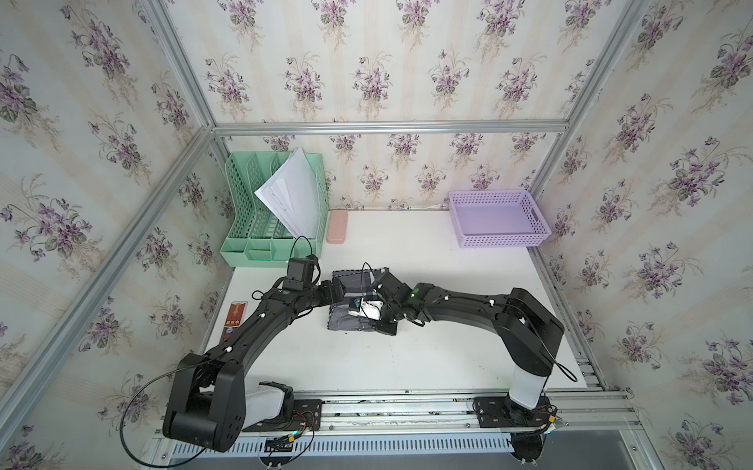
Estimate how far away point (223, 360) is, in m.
0.436
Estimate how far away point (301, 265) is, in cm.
68.2
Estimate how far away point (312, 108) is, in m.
0.942
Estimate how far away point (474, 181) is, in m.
1.182
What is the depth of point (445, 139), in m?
1.040
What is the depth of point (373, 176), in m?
1.156
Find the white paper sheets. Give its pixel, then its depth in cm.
(291, 192), 96.6 cm
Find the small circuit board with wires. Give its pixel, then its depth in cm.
(277, 442), 72.1 cm
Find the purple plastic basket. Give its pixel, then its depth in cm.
(508, 217), 119.8 cm
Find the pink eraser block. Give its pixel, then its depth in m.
(337, 225), 1.191 m
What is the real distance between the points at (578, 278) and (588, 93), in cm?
58.8
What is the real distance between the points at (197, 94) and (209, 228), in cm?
41.4
